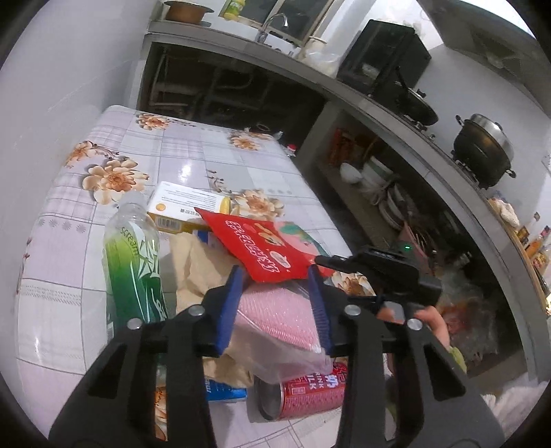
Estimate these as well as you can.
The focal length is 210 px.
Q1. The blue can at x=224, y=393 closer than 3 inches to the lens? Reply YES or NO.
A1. NO

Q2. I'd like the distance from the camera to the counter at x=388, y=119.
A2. It's roughly 66 centimetres from the lens.

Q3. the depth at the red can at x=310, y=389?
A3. That's 14 centimetres.

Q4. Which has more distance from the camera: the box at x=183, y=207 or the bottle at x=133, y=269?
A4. The more distant is the box.

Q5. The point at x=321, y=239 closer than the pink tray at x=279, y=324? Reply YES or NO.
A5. NO

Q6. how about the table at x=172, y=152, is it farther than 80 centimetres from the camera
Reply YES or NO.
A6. NO

